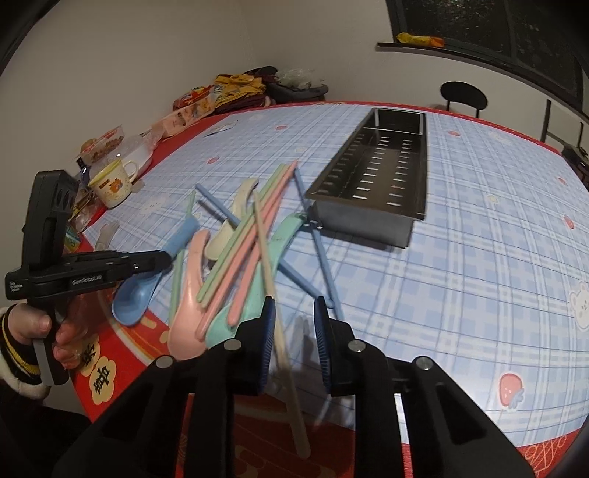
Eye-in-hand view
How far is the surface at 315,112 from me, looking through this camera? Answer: About 18.9 in.
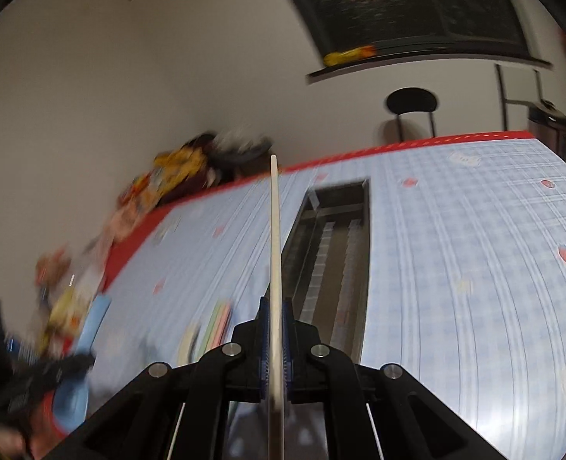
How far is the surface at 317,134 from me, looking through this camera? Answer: About 47.1 in.
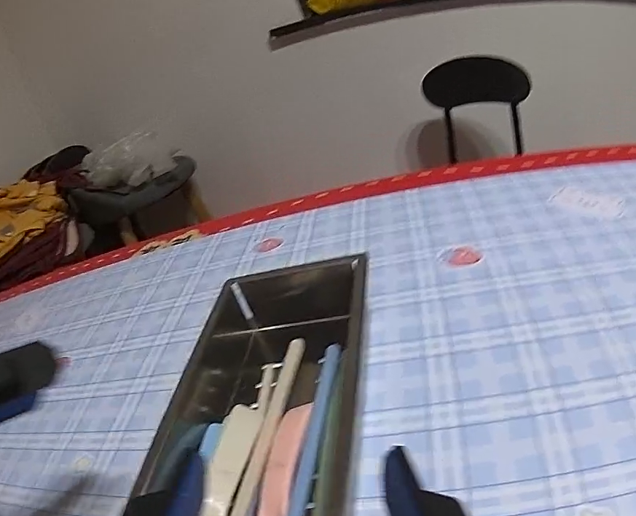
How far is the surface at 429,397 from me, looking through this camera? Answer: About 8.5 in.
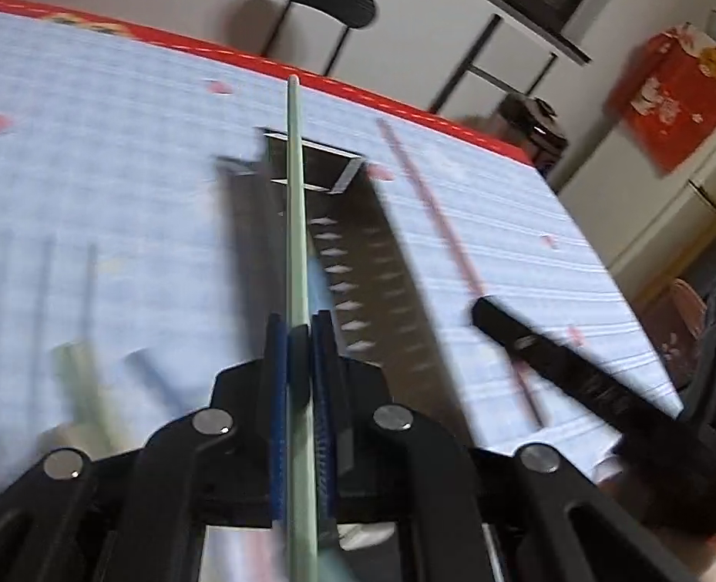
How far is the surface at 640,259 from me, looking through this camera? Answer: About 66.5 in.
